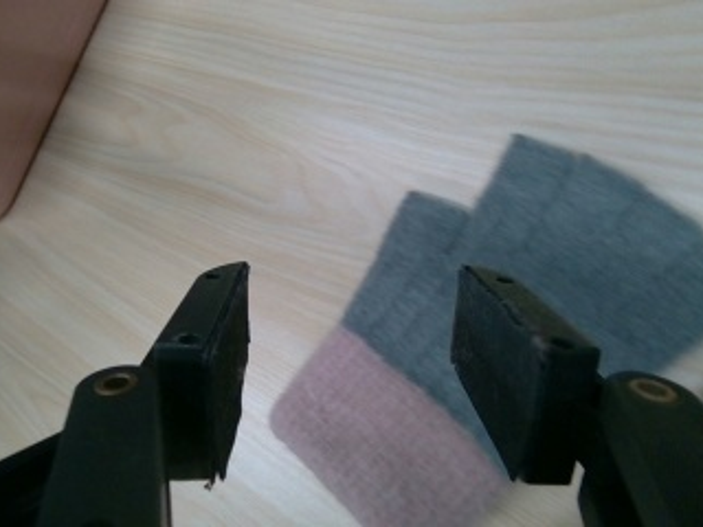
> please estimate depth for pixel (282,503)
203 mm.
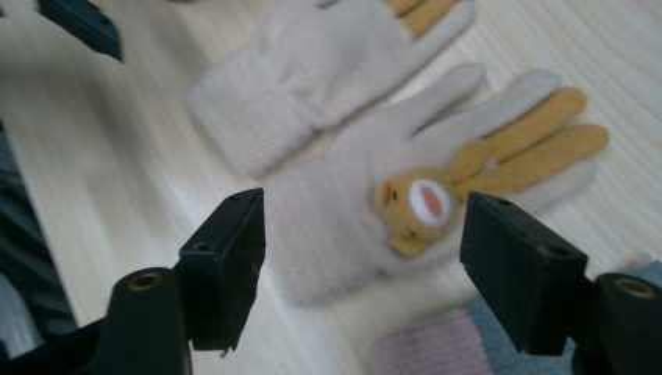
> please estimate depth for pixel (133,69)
242 mm.
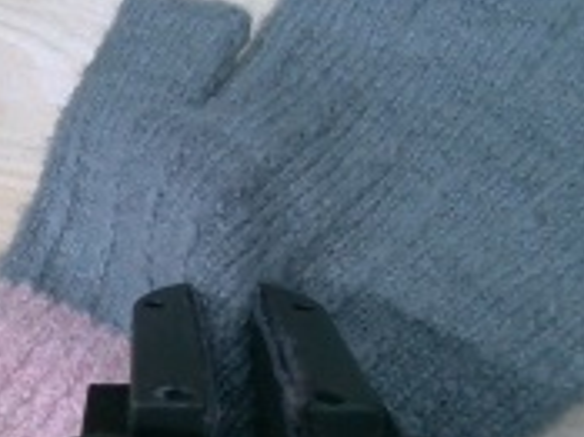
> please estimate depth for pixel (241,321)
97 mm.
